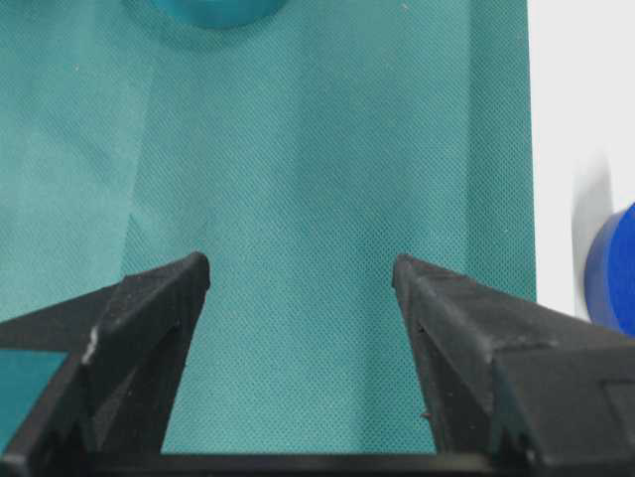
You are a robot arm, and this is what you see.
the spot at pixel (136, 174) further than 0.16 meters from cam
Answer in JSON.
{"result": true}
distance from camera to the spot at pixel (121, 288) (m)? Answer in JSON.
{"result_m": 0.120}
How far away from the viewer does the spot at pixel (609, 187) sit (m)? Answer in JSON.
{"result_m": 0.237}
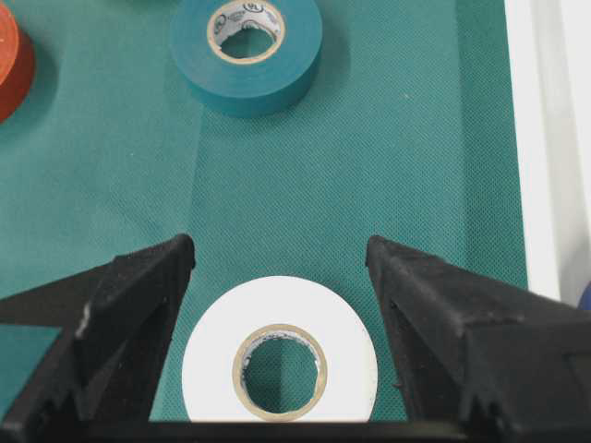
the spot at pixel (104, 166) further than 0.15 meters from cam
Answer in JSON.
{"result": true}
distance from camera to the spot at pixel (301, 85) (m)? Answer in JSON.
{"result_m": 0.279}
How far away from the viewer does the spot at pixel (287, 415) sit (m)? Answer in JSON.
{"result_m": 0.224}
